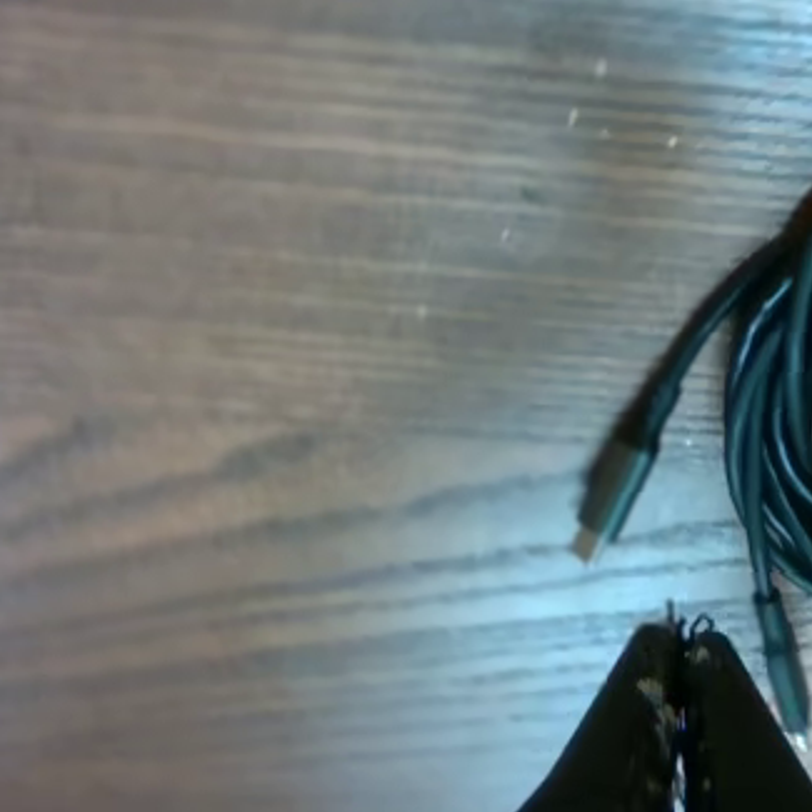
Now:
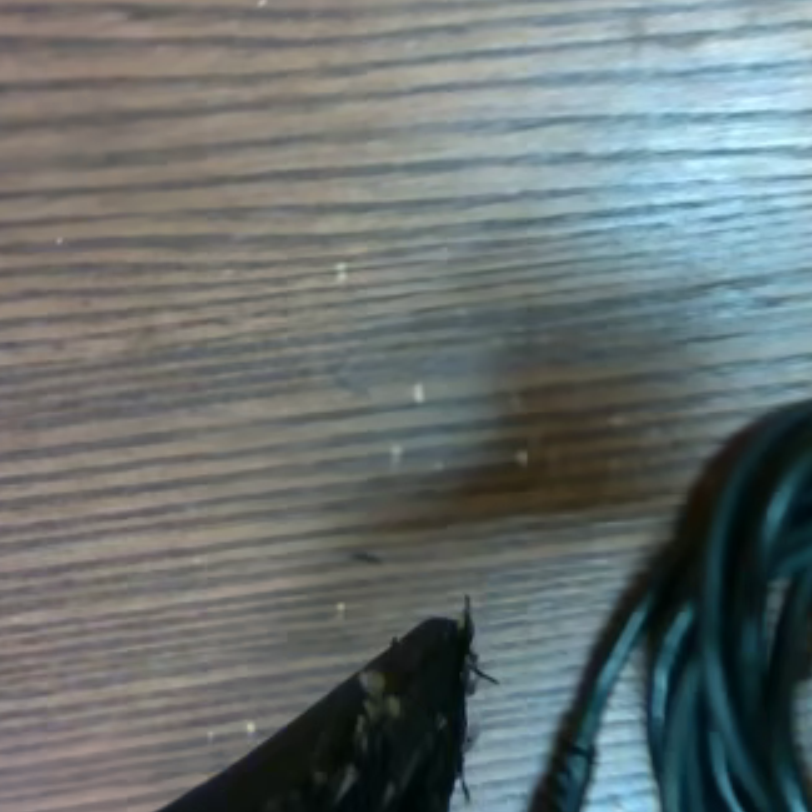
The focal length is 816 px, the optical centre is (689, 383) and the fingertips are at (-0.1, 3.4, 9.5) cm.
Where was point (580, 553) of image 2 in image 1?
[702, 232]
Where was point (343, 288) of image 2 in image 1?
out of view
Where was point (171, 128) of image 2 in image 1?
out of view
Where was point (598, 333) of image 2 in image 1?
[756, 50]
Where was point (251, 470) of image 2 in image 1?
[455, 104]
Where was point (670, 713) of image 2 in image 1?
[750, 362]
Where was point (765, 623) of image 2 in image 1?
out of view
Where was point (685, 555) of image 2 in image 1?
[789, 247]
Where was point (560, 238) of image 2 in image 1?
out of view
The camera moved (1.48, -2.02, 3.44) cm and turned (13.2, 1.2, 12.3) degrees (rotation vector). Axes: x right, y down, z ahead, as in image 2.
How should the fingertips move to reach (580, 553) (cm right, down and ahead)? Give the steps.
In image 1: (702, 232)
Lens distortion: small
With the camera's turn undone = (702, 232) rotated by (-13.2, -1.2, -12.3) degrees = (673, 423)
Shift in y = 423 - 553 = -130 px
Pixels from centre = 423 - 383 = 40 px
Depth = (focal length * move down - pixels from centre * move ahead) / shift = (816 * (-2.02) - 40 * 3.44) / (-130) = (-1648.32 - 137.6) / (-130) = -1785.92 / (-130) = 13.7 cm
Right of the camera = (x - centre x) * depth / focal length = (580 - 689) * 13.7 / 816 = -1.8 cm
Down from the camera = (y - centre y) * depth / focal length = (553 - 383) * 13.7 / 816 = 2.9 cm
Offset = (right, down, depth) - fingertips = (-1.8, 2.9, 13.7) - (-0.1, 3.4, 9.5) = (-1.7, -0.5, 4.2) cm
Would the fingertips close on that exact spot? no
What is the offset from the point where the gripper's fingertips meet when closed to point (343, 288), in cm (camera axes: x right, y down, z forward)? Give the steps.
In image 1: out of view, so can't triangulate
Estimated depth: about 13.0 cm
Right of the camera = (x - centre x) * depth / focal length = (343 - 689) * 13.0 / 816 = -5.5 cm
Down from the camera = (y - centre y) * depth / focal length = (288 - 383) * 13.0 / 816 = -1.5 cm
Offset = (right, down, depth) - fingertips = (-5.5, -1.5, 13.0) - (-0.1, 3.4, 9.5) = (-5.4, -4.9, 3.5) cm
Would the fingertips close on that exact spot? no
